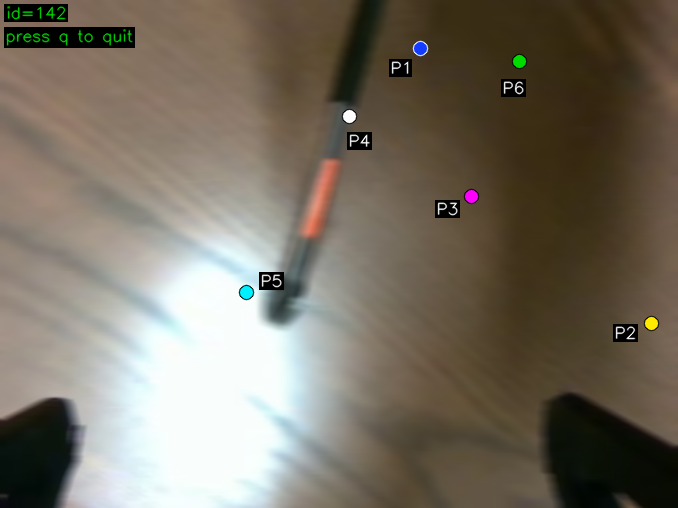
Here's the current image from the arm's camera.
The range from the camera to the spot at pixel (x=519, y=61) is 22.3 cm.
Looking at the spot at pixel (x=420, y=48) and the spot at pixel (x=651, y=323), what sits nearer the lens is the spot at pixel (x=420, y=48).
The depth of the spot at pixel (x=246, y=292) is 24.1 cm.
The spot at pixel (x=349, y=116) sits 22.4 cm from the camera.
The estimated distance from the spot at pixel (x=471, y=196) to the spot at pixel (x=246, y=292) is 12.6 cm.
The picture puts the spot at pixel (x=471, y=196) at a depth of 23.7 cm.
